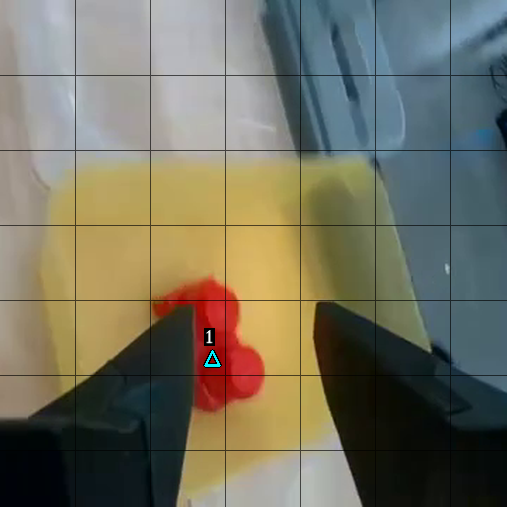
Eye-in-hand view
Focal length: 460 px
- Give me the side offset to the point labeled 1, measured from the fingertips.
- left: 0.009 meters
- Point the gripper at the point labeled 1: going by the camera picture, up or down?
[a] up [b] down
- b
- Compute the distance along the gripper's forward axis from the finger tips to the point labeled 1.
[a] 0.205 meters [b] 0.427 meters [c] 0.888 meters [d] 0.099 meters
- d
